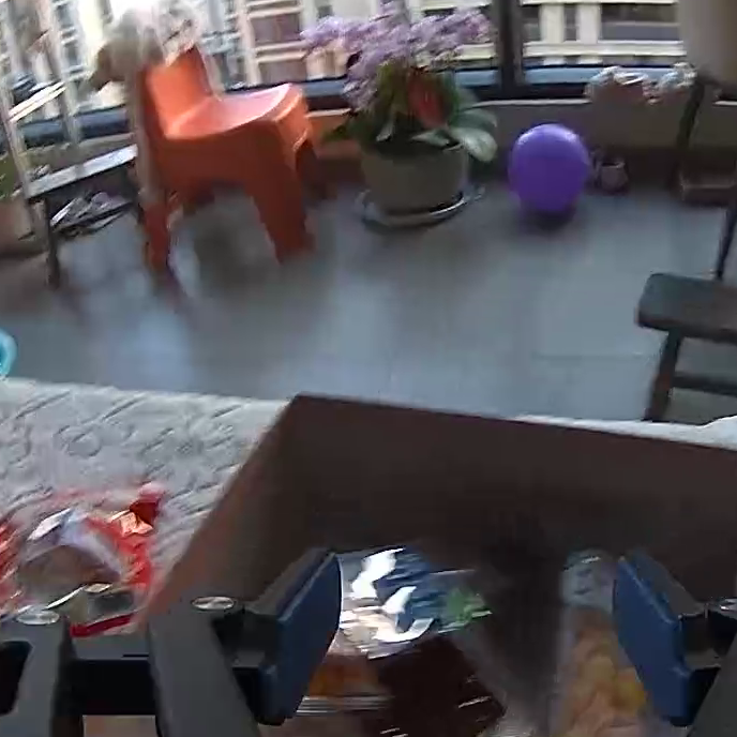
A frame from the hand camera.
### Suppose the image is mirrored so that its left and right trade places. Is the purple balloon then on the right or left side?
left

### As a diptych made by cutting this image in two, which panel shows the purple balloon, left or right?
right

